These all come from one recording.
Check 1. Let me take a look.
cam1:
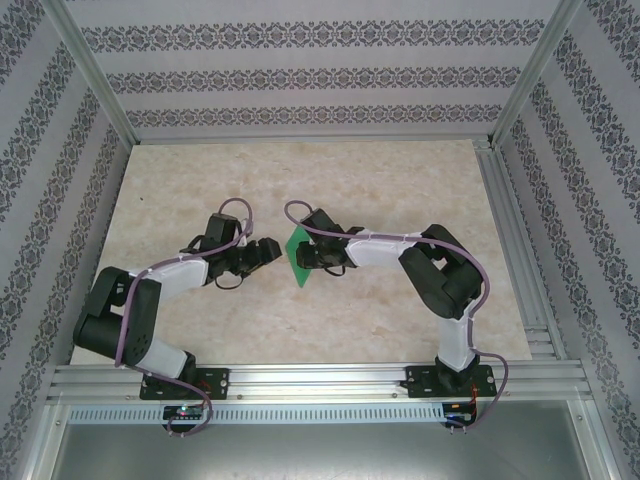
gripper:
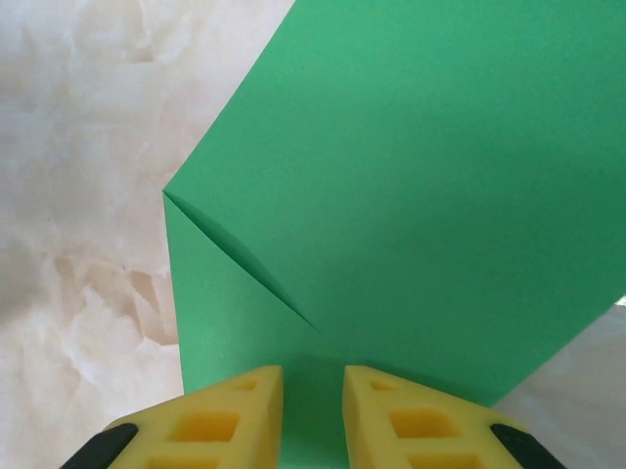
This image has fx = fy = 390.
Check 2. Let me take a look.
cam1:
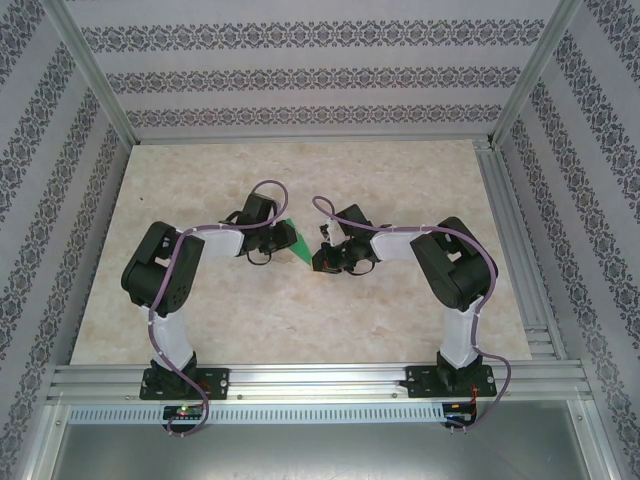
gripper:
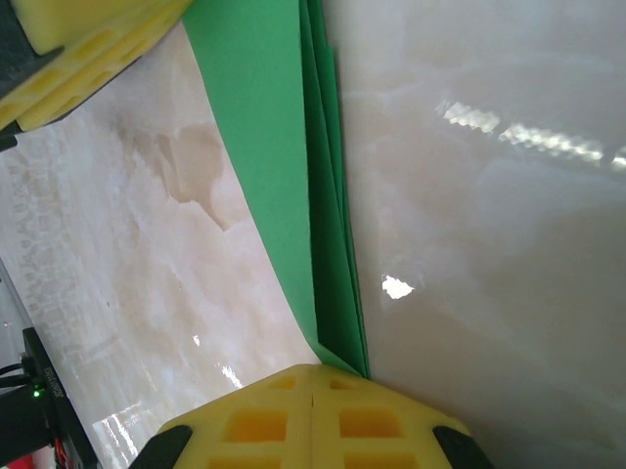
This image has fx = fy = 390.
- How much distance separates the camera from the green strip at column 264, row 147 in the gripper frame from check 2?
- 8.9 centimeters
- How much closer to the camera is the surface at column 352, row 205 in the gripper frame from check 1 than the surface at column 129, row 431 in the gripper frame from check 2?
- 13.1 centimeters
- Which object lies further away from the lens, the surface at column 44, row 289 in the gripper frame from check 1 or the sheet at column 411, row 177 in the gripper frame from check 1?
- the surface at column 44, row 289 in the gripper frame from check 1
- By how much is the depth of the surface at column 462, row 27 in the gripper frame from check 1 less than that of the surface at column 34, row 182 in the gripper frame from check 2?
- 19.6 centimeters
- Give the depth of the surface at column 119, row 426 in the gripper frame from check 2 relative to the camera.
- 23.5 centimeters
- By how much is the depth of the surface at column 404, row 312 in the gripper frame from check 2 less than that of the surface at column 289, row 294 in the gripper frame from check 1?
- 2.3 centimeters
